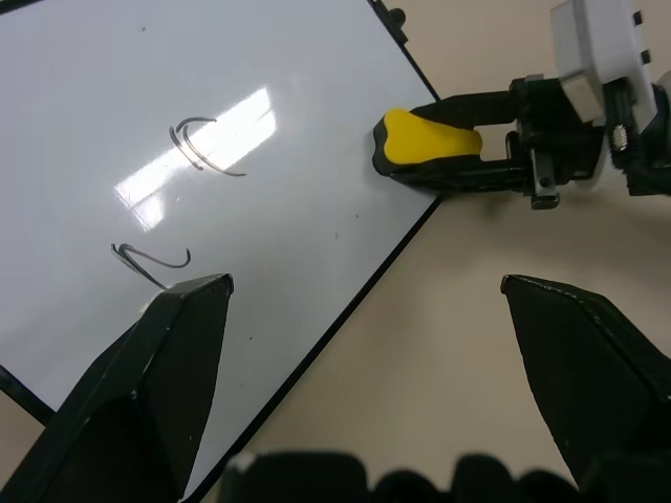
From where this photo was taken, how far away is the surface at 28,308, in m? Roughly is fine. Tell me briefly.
From the lens, the surface at 28,308 is about 0.15 m away.
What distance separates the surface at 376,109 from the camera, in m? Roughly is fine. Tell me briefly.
The surface at 376,109 sits 0.26 m from the camera.
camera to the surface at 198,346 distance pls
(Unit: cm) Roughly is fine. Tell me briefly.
The surface at 198,346 appears at a camera distance of 8 cm.
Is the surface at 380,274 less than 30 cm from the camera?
Yes
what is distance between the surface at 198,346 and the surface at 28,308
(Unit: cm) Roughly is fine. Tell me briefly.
Straight-line distance, the surface at 198,346 to the surface at 28,308: 11 cm.
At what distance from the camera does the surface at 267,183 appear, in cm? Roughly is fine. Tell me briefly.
The surface at 267,183 appears at a camera distance of 22 cm.
